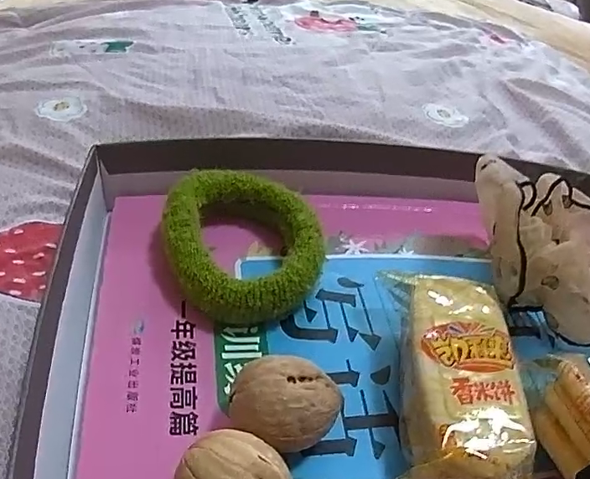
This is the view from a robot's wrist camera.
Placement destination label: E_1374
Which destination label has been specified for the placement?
The specified destination label is E_1374.
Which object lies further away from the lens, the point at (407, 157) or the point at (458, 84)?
The point at (458, 84), I'd say.
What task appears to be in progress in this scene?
No action is clearly under way, although the items gathered in the box may be intended for picking up or sorting.
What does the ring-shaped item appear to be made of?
Soft, fuzzy fabric
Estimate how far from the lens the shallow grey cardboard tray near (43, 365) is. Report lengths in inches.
5.8 inches or so.
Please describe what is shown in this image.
A shallow box on a patterned bedsheet holds a pink and blue book with Chinese text, on which lie a fuzzy green ring, two walnuts, wrapped snacks and a pale crumpled item with black lines.
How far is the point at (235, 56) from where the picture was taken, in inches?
Its depth is about 16.7 inches.
